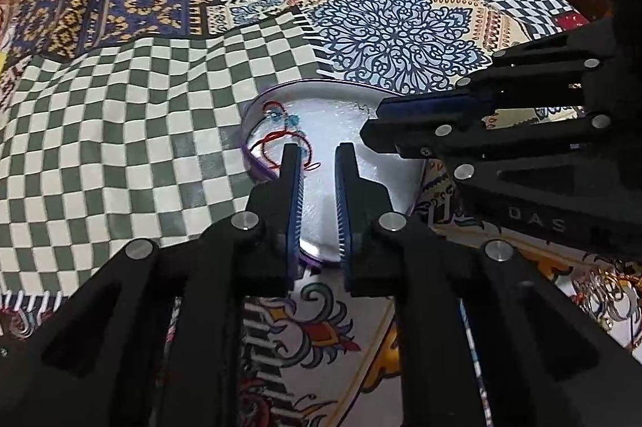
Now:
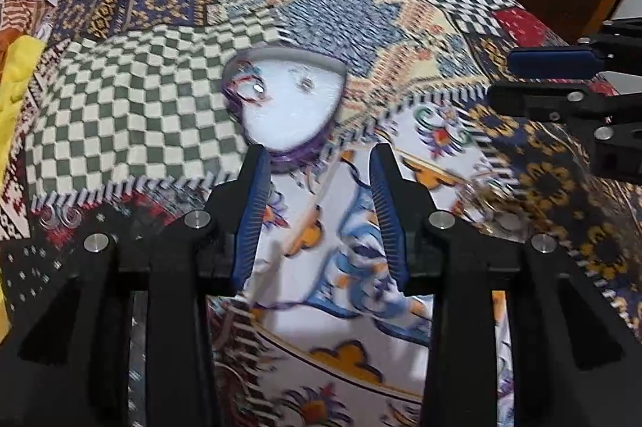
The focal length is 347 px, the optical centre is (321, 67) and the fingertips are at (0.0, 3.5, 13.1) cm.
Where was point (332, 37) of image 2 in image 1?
[388, 59]
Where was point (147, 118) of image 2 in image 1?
[131, 191]
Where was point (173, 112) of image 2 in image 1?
[169, 179]
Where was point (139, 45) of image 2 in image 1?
[114, 71]
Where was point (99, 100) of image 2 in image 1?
[61, 162]
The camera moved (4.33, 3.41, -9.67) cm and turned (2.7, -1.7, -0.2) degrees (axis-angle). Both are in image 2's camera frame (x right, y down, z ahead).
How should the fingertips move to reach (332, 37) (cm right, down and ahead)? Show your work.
Same point in image 1: (388, 59)
Lens distortion: small
Without the rotation = (388, 59) rotated by (-2.7, 1.7, 0.2) degrees = (399, 76)
Disparity in x = 399 - 332 = 67 px
Pixels from centre = 399 - 321 = 78 px
Depth = (focal length * move right - pixels from centre * move ahead) / disparity = (347 * 4.33 - 78 * (-9.67)) / 67 = (1502.51 - (-754.26)) / 67 = 2256.77 / 67 = 33.7 cm
Right of the camera = (x - centre x) * depth / focal length = (332 - 321) * 33.7 / 347 = 1.1 cm
Down from the camera = (y - centre y) * depth / focal length = (37 - 67) * 33.7 / 347 = -2.9 cm
From the fingertips = (right, down, depth) - fingertips = (1.1, -2.9, 33.7) - (0.0, 3.5, 13.1) = (1.1, -6.4, 20.6) cm
If I closed now, would that point be between the fingertips? no
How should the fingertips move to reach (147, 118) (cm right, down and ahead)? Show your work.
Same point in image 1: (131, 191)
Lens distortion: too large to triangulate
Estimated depth ~ 25.9 cm
Right of the camera ~ -14.4 cm
Down from the camera ~ 4.2 cm
From the fingertips = (right, down, depth) - fingertips = (-14.4, 4.2, 25.9) - (0.0, 3.5, 13.1) = (-14.4, 0.7, 12.8) cm
If I closed now, would that point be between the fingertips? no
